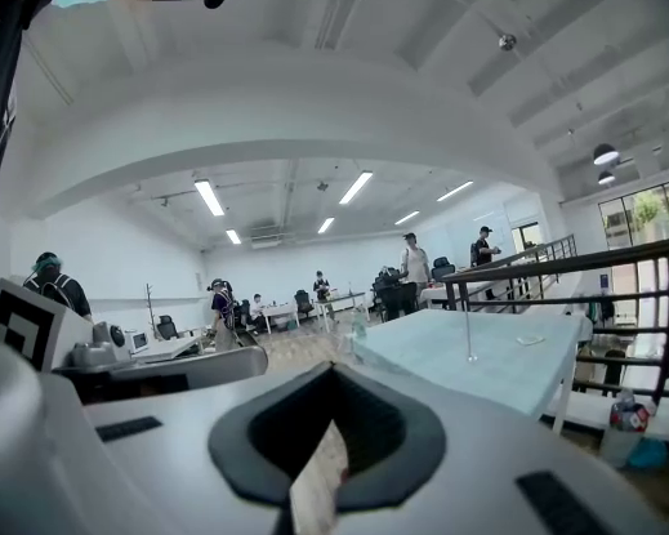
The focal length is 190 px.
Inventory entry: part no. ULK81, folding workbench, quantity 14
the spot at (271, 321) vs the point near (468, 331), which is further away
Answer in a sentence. Comparing how far the spot at (271, 321) and the point near (468, 331) are from the camera, the farther is the spot at (271, 321).
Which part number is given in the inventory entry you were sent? ULK81
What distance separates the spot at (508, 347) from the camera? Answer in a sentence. In camera coordinates, the spot at (508, 347) has a depth of 1.8 feet.
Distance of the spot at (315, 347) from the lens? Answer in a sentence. The spot at (315, 347) sits 11.2 feet from the camera.
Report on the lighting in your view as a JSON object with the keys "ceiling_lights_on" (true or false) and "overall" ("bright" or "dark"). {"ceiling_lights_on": true, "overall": "bright"}
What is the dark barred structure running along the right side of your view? It is a dark railing with horizontal bars.
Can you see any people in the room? Yes, there are several people in the room.
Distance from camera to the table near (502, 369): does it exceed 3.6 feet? No.
